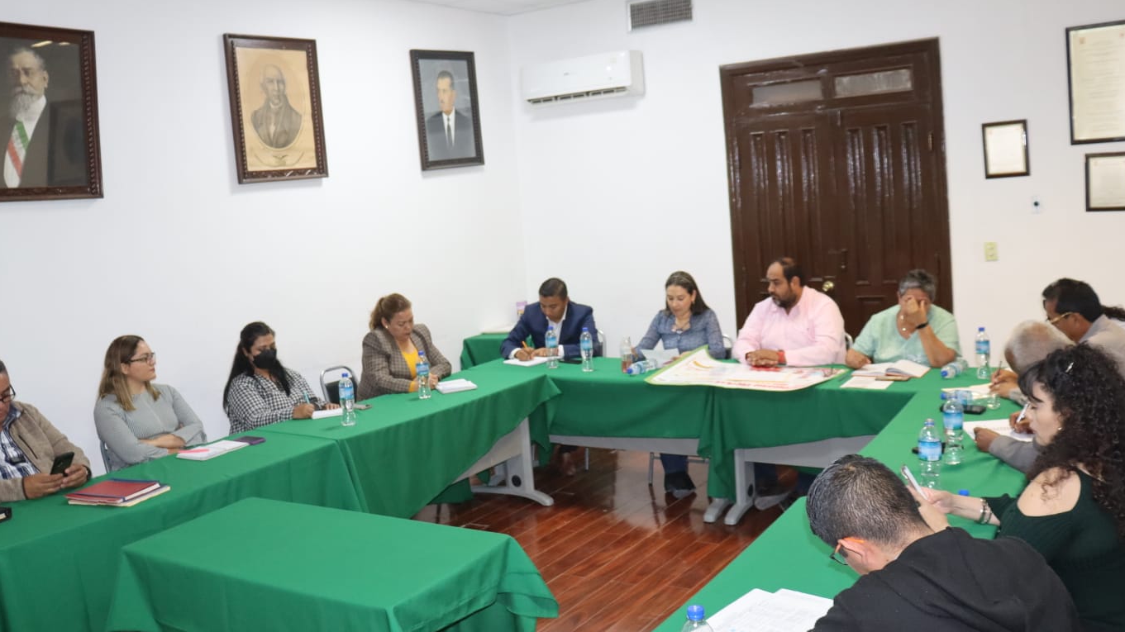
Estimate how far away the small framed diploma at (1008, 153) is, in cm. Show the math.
Edge pixels: (1005, 121), (1005, 178)
Real size ≈ 34.4 cm
Size in pixels = 178 - 121 = 57 px
Focal length ≈ 950 px
Depth = focal length * real size / size in pixels = 950 * 34.4 / 57 = 573.3 cm
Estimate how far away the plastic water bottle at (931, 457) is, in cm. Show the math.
Edge pixels: (928, 418), (932, 487)
Real size ≈ 22.8 cm
Size in pixels = sqrt((932 - 928)^2 + (487 - 418)^2) = 69 px
Depth = focal length * real size / size in pixels = 950 * 22.8 / 69 = 313.9 cm
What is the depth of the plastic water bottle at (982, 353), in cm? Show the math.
Edge pixels: (982, 326), (983, 380)
Real size ≈ 25.1 cm
Size in pixels = sqrt((983 - 982)^2 + (380 - 326)^2) = 54 px
Depth = focal length * real size / size in pixels = 950 * 25.1 / 54 = 441.6 cm
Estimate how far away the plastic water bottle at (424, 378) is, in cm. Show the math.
Edge pixels: (421, 350), (426, 399)
Real size ≈ 25.7 cm
Size in pixels = sqrt((426 - 421)^2 + (399 - 350)^2) = 49 px
Depth = focal length * real size / size in pixels = 950 * 25.7 / 49 = 498.3 cm
